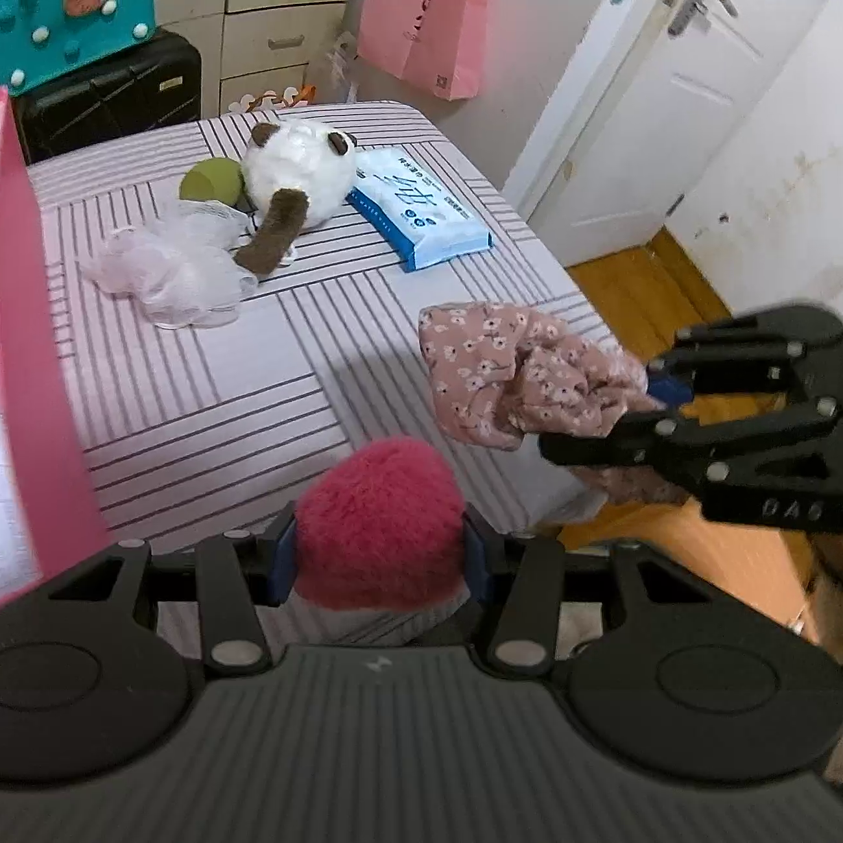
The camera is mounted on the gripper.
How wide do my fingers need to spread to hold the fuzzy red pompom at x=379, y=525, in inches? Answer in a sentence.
The breadth of the fuzzy red pompom at x=379, y=525 is about 1.8in.
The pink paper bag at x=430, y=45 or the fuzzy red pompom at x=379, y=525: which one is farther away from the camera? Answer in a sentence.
Of the two, the pink paper bag at x=430, y=45 and the fuzzy red pompom at x=379, y=525, the farther is the pink paper bag.
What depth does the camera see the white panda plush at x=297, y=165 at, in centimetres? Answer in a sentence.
The distance between the lens and the white panda plush at x=297, y=165 is 25.0cm.
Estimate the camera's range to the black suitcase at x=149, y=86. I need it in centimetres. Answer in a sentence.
The distance from the camera to the black suitcase at x=149, y=86 is 62.8cm.
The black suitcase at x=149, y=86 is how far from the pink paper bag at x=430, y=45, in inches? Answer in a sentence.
The real-world distance between the pink paper bag at x=430, y=45 and the black suitcase at x=149, y=86 is approximately 20.6in.
